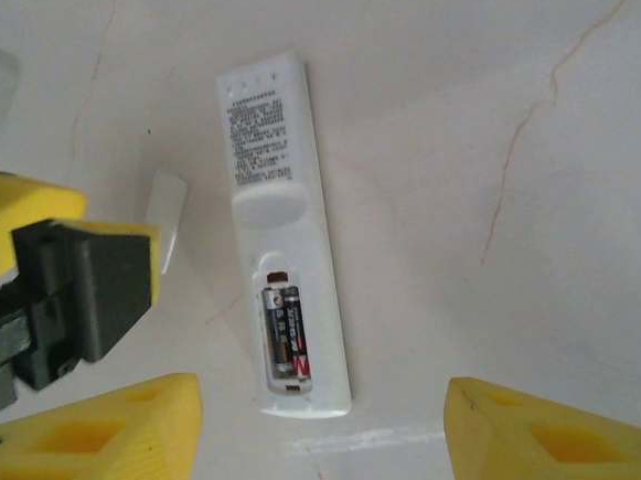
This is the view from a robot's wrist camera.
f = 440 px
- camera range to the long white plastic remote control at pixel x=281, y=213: 21.1 centimetres
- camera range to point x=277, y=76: 20.9 centimetres
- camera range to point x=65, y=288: 16.3 centimetres
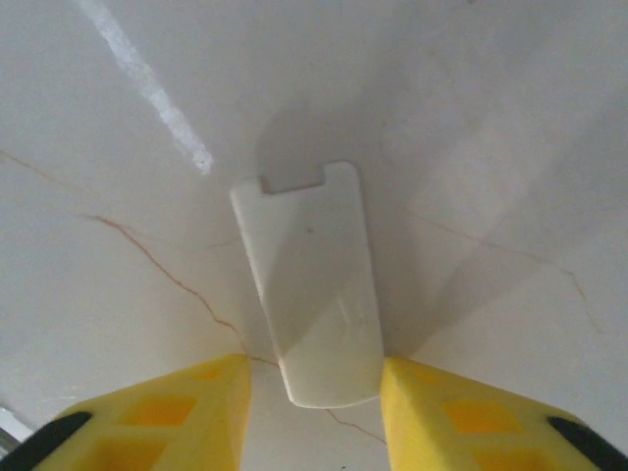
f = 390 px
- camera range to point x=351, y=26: 6.3 centimetres
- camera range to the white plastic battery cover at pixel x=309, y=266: 8.3 centimetres
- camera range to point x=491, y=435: 5.9 centimetres
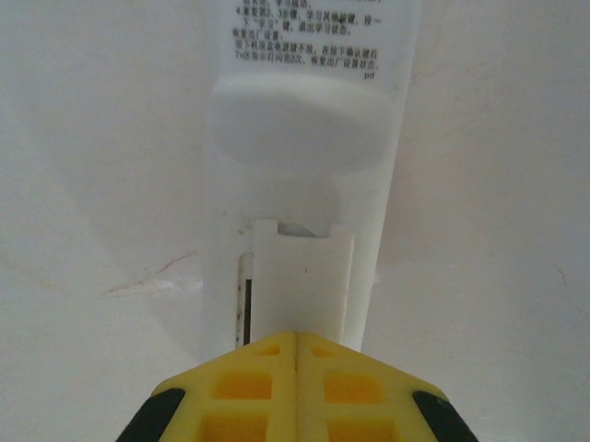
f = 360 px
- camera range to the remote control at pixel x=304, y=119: 8.1 centimetres
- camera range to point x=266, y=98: 8.1 centimetres
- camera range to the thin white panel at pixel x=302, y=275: 8.8 centimetres
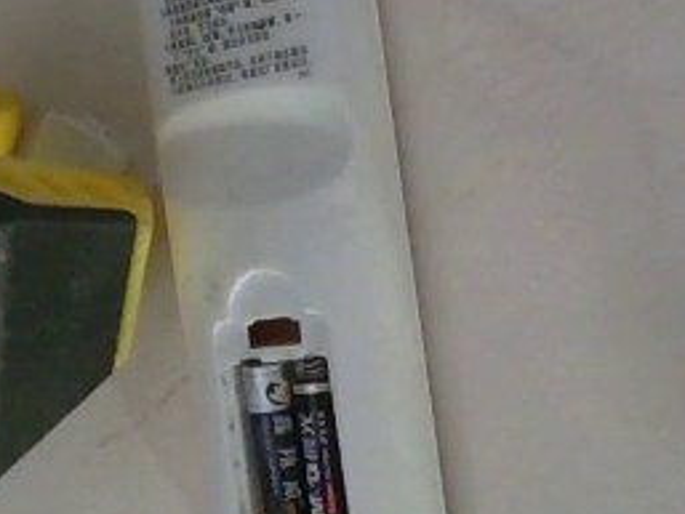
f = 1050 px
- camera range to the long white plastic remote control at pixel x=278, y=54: 19.6 centimetres
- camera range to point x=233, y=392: 20.6 centimetres
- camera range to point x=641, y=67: 18.6 centimetres
